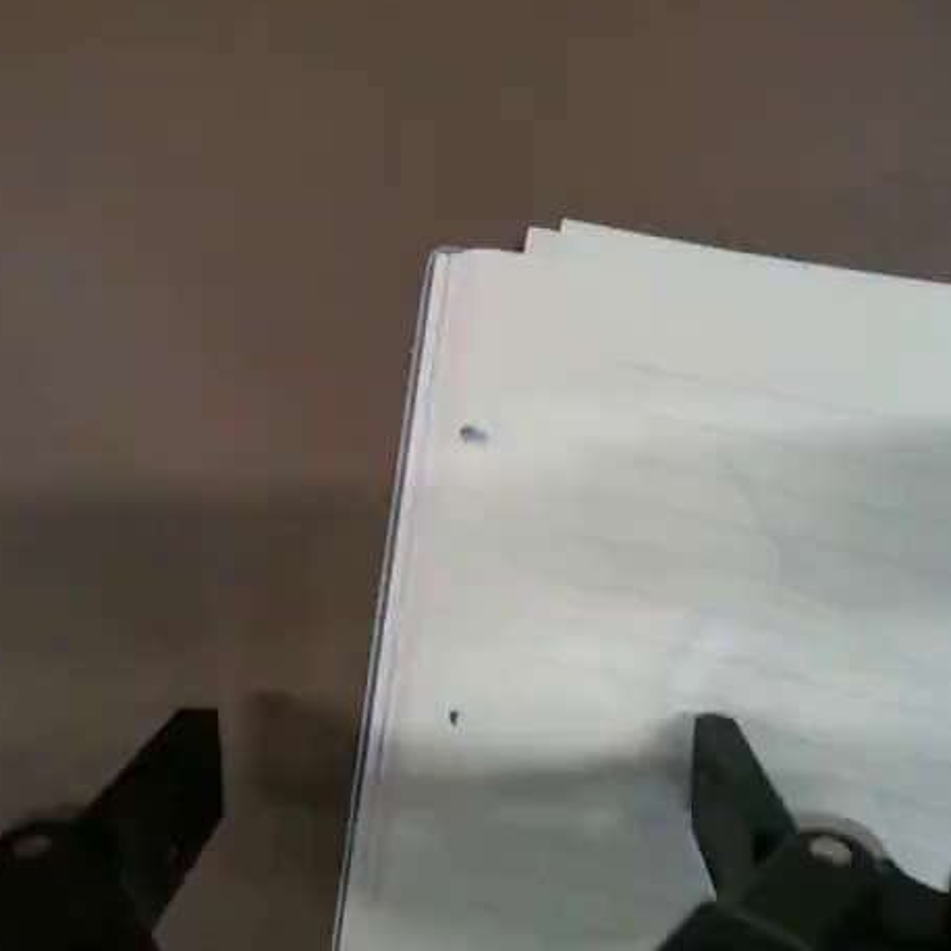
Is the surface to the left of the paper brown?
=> Yes, the surface there is brown.
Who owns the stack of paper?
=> The photo can't show who owns it.
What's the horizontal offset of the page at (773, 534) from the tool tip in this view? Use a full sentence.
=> The TCP must translate sideways to align with the page at (773, 534), by 5.6 cm to the right.
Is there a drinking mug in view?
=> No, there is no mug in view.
